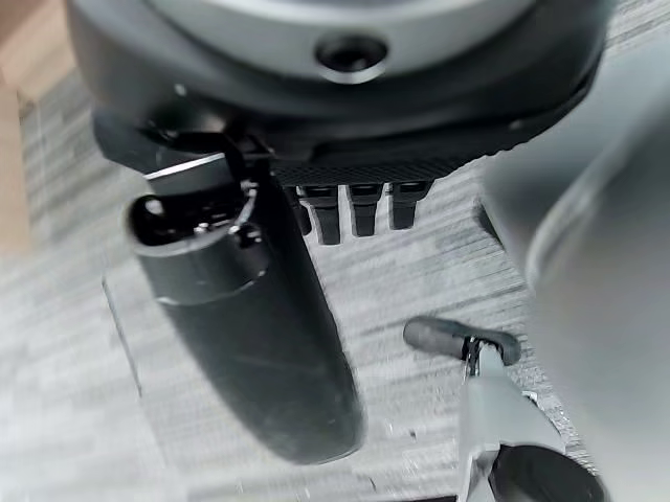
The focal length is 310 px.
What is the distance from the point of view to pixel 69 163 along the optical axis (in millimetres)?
767

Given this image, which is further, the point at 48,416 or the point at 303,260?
the point at 48,416

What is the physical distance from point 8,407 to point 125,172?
841 millimetres

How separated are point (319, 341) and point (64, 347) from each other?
102.9 cm

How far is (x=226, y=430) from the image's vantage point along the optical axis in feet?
2.195

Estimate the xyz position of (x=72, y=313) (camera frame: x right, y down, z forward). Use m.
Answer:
(-0.658, 0.130, 0.793)

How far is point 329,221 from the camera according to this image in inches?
5.32

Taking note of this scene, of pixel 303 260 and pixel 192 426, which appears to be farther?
pixel 192 426

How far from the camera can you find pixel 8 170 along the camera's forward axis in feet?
2.445

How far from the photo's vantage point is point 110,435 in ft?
2.571

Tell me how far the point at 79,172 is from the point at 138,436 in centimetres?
64.9

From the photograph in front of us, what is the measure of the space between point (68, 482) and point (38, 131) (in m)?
0.947

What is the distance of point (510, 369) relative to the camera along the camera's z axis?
53.4cm

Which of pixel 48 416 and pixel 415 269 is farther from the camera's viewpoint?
pixel 48 416

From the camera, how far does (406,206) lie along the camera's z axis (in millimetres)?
126

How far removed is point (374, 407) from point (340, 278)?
25.0 cm

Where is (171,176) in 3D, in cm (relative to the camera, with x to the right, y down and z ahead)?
(-3.1, -1.6, 6.0)

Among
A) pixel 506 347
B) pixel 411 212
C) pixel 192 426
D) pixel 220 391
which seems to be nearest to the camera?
pixel 220 391

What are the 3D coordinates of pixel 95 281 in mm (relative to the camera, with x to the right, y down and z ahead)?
(-573, 49, 759)

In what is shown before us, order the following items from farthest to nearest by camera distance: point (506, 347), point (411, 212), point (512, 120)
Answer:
point (506, 347)
point (411, 212)
point (512, 120)

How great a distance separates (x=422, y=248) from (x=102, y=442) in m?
0.918

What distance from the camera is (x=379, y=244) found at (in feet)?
1.907

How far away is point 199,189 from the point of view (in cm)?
6.1
